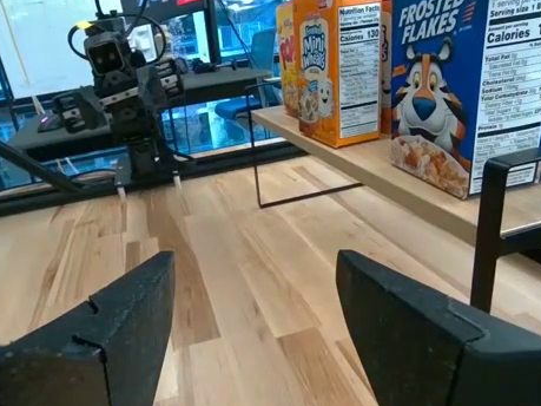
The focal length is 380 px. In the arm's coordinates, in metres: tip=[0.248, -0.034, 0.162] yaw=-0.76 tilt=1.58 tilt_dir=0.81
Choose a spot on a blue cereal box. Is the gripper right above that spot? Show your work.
Blue cereal box: pixel (474, 34)
Going straight down, the gripper lands: below the image
Error right in the image ~ 0.110 m
Error up in the image ~ 0.091 m
Image right, in the arm's axes = (cos(yaw), sin(yaw)) = (cos(-0.76), sin(-0.76)) = (0.725, -0.689)
Image up, in the arm's axes = (-sin(yaw), cos(yaw)) = (0.689, 0.725)
Move = error right * image right + error up * image up = 0.110 * (0.725, -0.689) + 0.091 * (0.689, 0.725) = (0.142, -0.010) m
Goal = tip + move = (0.248, -0.034) + (0.142, -0.010) = (0.390, -0.044) m
Distance to move = sqrt(0.142**2 + (-0.010)**2) = 0.142 m
Lined up (within 0.02 m)? 0.142 >= 0.02, so no
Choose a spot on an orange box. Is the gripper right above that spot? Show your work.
Orange box: pixel (336, 11)
Going straight down, the gripper lands: below the image
Error right in the image ~ 0.080 m
Error up in the image ~ 0.207 m
Image right, in the arm's axes = (cos(yaw), sin(yaw)) = (cos(-0.76), sin(-0.76)) = (0.725, -0.689)
Image up, in the arm's axes = (-sin(yaw), cos(yaw)) = (0.689, 0.725)
Move = error right * image right + error up * image up = 0.080 * (0.725, -0.689) + 0.207 * (0.689, 0.725) = (0.201, 0.095) m
Goal = tip + move = (0.248, -0.034) + (0.201, 0.095) = (0.449, 0.061) m
Distance to move = sqrt(0.201**2 + 0.095**2) = 0.222 m
Lined up (within 0.02 m)? 0.222 >= 0.02, so no
